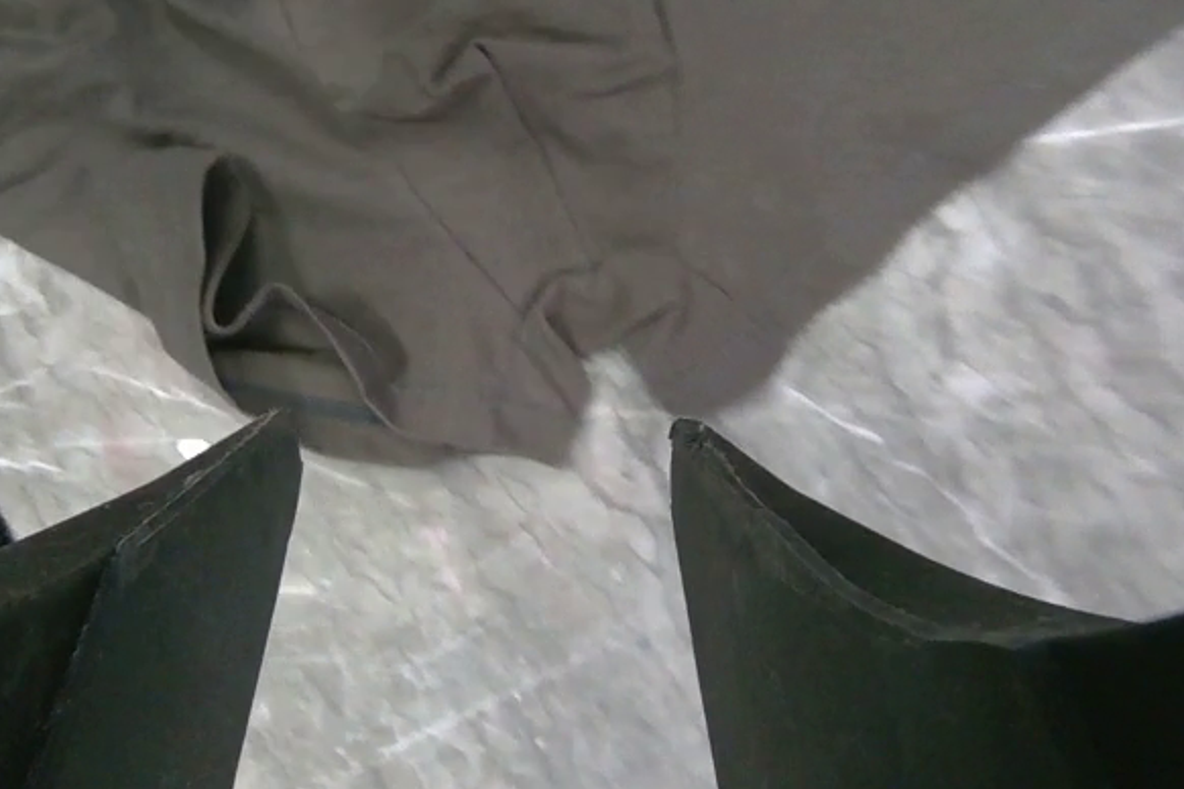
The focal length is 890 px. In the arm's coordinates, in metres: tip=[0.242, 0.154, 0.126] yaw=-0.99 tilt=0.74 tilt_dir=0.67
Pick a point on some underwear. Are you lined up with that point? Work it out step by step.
Underwear: pixel (462, 114)
Spot straight below the gripper: (527, 341)
Error right in the picture: about -0.018 m
Error up in the picture: about 0.066 m
Picture right, in the arm's axes = (cos(yaw), sin(yaw)) = (cos(-0.99), sin(-0.99)) = (0.549, -0.836)
Picture up, in the arm's axes = (-sin(yaw), cos(yaw)) = (0.836, 0.549)
Move = error right * picture right + error up * picture up = -0.018 * (0.549, -0.836) + 0.066 * (0.836, 0.549) = (0.045, 0.051) m
Target = tip + move = (0.242, 0.154) + (0.045, 0.051) = (0.287, 0.205) m
Length of the move = sqrt(0.045^2 + 0.051^2) = 0.068 m
Lined up (within 0.02 m)? 0.068 >= 0.02, so no
